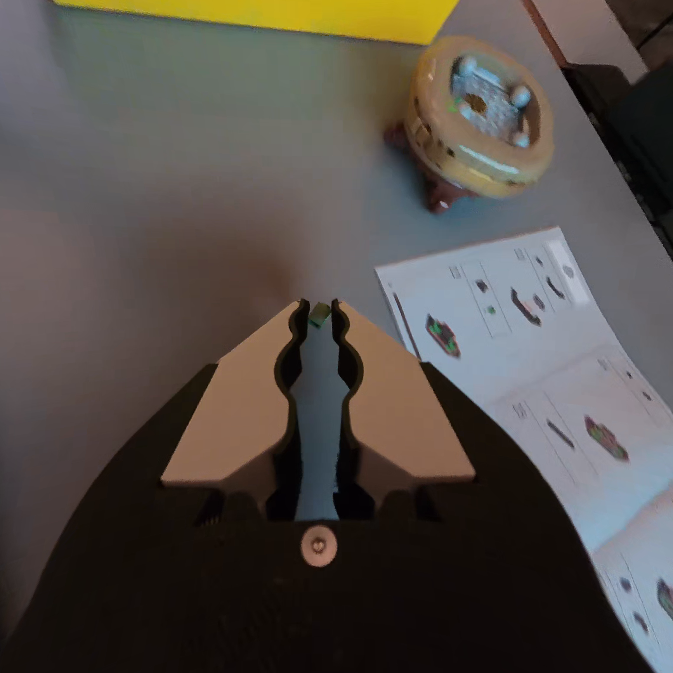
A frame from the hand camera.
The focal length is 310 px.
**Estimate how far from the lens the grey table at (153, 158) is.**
16.2 centimetres

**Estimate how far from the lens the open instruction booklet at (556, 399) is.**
20.8 centimetres

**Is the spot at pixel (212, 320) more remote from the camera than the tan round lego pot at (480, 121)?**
No

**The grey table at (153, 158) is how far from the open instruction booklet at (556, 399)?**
28.0 centimetres

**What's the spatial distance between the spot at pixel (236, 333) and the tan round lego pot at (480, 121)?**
18.5 centimetres

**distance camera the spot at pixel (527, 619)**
4.5 centimetres

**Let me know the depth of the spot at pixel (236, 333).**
15.5 centimetres

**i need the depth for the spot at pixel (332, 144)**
20.5 centimetres

